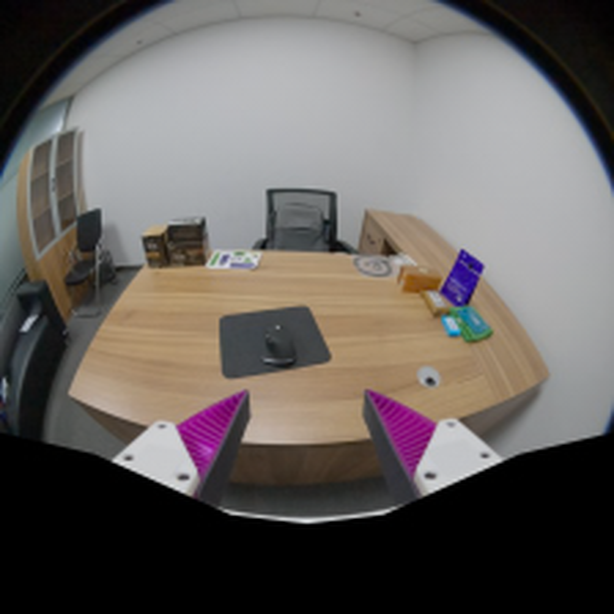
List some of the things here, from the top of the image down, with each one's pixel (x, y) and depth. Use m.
- black office chair: [297, 220], 1.275 m
- brown cardboard box: [193, 228], 0.745 m
- brown cardboard box: [154, 242], 0.730 m
- brown cardboard box: [182, 253], 0.791 m
- colorful printed paper: [220, 259], 0.888 m
- brown cardboard box: [412, 278], 0.781 m
- brown cardboard box: [434, 300], 0.737 m
- black mouse pad: [239, 335], 0.592 m
- black computer mouse: [278, 341], 0.535 m

